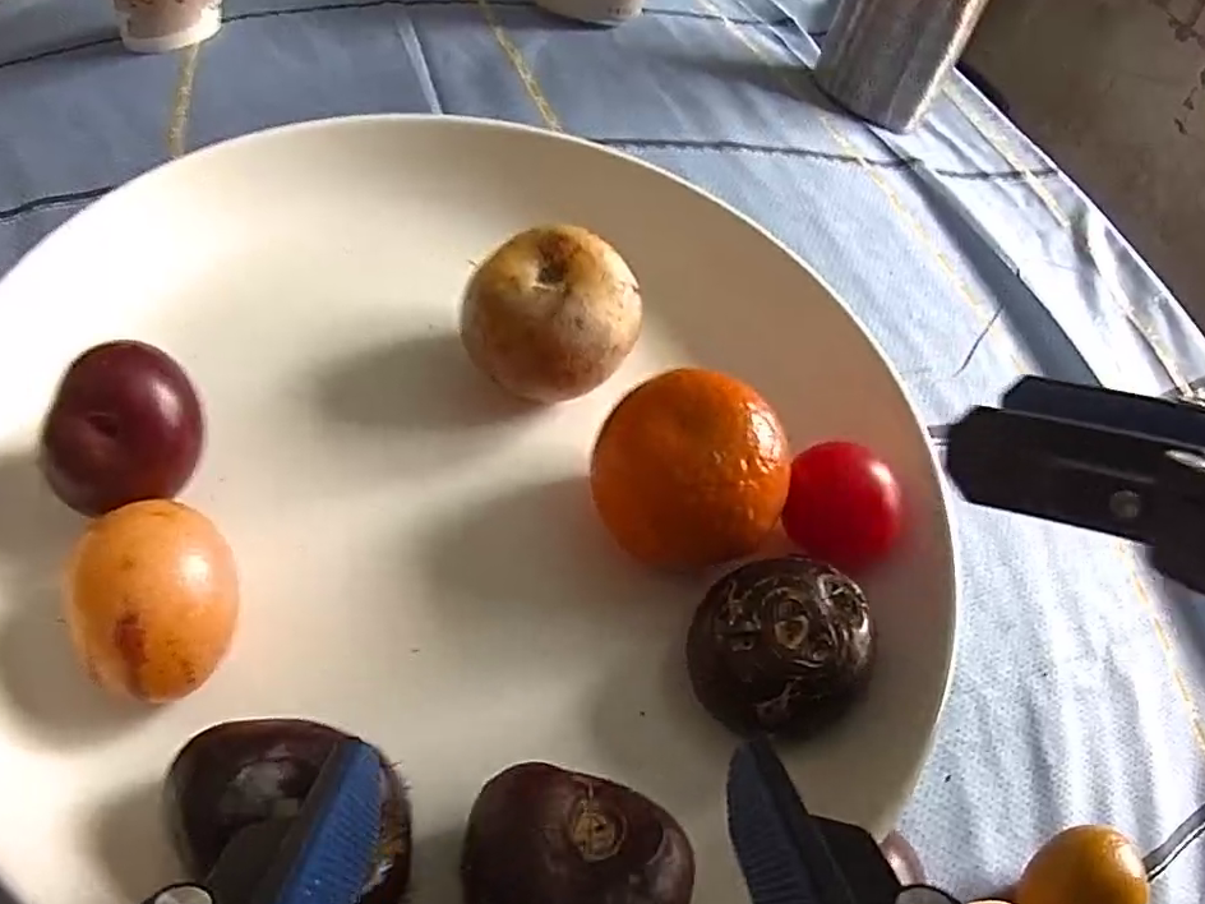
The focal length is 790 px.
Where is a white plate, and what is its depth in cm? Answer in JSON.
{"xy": [438, 593], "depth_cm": 17.6}
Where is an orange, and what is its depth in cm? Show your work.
Location: (693, 455)
Endpoints: (590, 467), (789, 467)
Size in pixels = 789 − 590 = 199 px
Real size ≈ 4.4 cm
Depth = focal length × real size ÷ size in pixels = 790 × 4.4 ÷ 199 = 17.5 cm
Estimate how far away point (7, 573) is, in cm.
15.0
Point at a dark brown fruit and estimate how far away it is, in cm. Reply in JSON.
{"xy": [580, 870], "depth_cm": 12.5}
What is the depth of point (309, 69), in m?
0.297
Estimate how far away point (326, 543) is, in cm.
17.7
